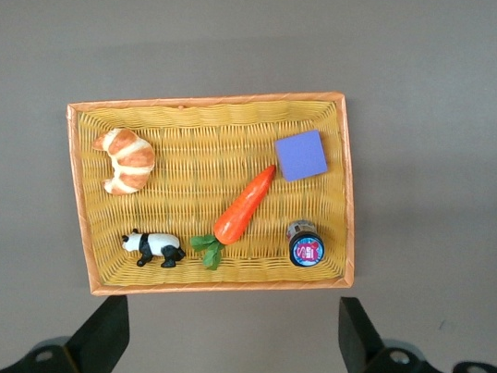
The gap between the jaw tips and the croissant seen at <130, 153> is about 407 millimetres.
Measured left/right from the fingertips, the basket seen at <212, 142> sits 58 millimetres left.
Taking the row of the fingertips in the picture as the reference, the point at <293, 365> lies below it.
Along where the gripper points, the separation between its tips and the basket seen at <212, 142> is 411 millimetres.
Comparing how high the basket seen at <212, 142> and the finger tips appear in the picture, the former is higher.
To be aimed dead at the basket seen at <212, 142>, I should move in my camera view up.
